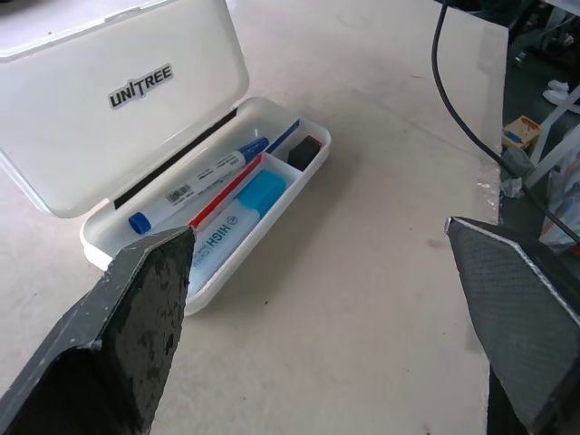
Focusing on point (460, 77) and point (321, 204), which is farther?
point (460, 77)

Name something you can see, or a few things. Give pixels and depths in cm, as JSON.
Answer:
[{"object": "blue cap", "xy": [255, 149], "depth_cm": 27.8}, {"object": "blue highlighter", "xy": [237, 218], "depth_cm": 23.3}]

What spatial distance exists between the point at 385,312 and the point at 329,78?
0.26 metres

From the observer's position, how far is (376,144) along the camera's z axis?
328 mm

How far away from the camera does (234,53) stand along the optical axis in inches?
11.55

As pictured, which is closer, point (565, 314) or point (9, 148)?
point (565, 314)

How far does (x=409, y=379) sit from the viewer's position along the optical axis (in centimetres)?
19.8

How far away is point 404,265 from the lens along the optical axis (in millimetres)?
247

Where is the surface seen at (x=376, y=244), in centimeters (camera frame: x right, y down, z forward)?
(6.1, 1.8, 25.4)

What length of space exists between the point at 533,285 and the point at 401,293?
0.17m

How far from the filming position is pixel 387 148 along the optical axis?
1.076ft

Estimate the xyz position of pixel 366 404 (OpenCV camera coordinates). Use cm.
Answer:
(4.0, 9.7, 18.5)

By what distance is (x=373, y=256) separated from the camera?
247 mm

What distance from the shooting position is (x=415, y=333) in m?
0.22

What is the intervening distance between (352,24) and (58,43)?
38.1cm

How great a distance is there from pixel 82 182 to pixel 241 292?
0.367ft

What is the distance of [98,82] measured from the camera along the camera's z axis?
0.21m

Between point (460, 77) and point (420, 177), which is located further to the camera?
point (460, 77)
